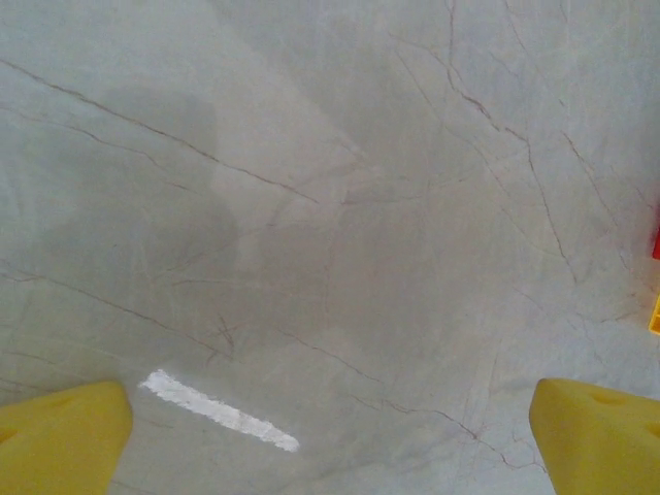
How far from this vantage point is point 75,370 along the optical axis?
87mm

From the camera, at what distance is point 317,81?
0.094m

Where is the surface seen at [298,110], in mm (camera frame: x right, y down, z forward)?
(-6, -32, 94)

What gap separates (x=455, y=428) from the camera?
0.139 metres

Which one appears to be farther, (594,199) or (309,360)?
(594,199)

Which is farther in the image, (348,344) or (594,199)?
(594,199)

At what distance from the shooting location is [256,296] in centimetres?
10.0

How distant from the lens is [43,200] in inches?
3.08

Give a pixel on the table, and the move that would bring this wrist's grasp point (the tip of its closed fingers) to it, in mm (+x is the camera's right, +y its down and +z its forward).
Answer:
[310, 206], offset (-4, -46, 7)

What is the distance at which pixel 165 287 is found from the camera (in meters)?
0.091

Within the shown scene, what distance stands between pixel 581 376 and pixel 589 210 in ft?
0.226

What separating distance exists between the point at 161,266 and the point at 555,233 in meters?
0.125

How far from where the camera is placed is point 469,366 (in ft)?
0.443

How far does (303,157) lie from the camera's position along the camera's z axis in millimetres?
97

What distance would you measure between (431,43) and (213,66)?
0.183ft

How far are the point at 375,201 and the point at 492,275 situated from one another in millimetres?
51

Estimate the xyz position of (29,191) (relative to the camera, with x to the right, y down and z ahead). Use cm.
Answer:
(-5.7, -1.1, 7.7)

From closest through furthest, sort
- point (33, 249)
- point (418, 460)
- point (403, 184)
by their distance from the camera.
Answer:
point (33, 249), point (403, 184), point (418, 460)
